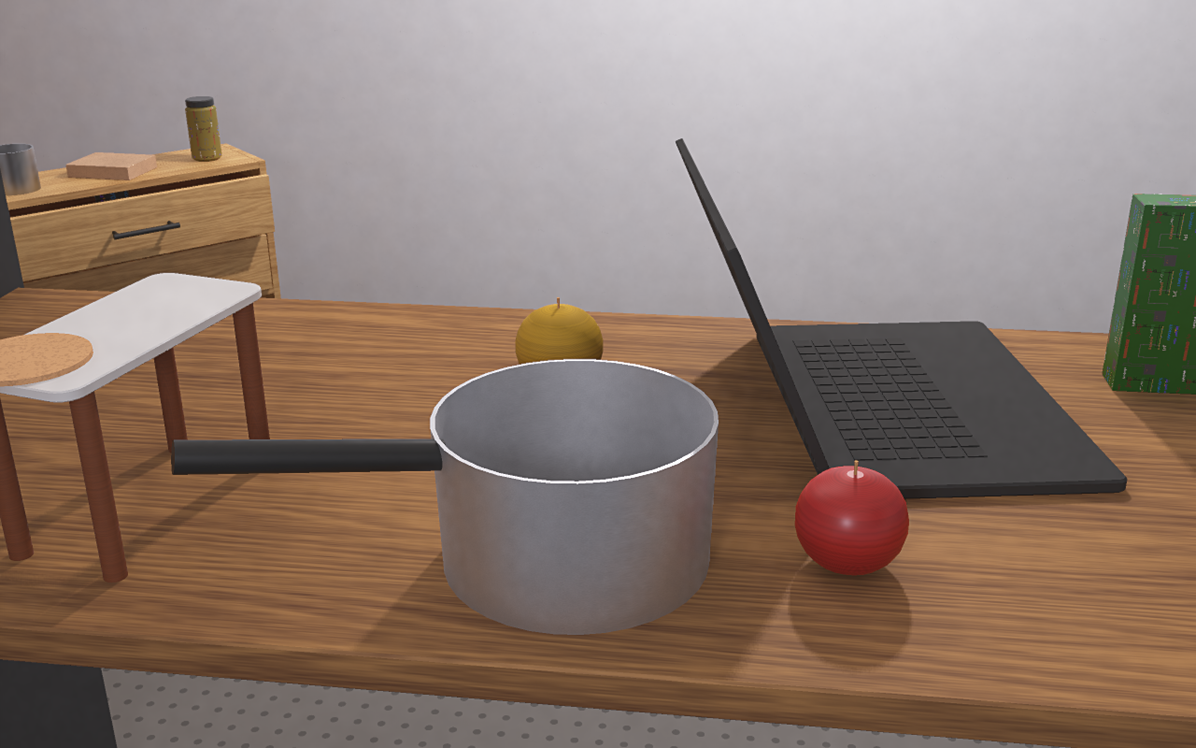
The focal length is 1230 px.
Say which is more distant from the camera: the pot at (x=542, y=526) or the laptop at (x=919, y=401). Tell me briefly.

Looks like the laptop.

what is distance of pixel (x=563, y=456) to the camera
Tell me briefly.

Roughly 976 mm.

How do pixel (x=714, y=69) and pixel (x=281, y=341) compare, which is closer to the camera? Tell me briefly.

The closer one is pixel (x=281, y=341).

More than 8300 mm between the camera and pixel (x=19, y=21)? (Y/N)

N

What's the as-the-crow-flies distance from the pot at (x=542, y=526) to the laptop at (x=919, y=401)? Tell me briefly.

Around 474 mm, point to point.

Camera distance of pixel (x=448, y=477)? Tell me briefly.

Estimated at 815 mm.

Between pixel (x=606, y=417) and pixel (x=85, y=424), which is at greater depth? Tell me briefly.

Pixel (x=606, y=417) sits farther back.

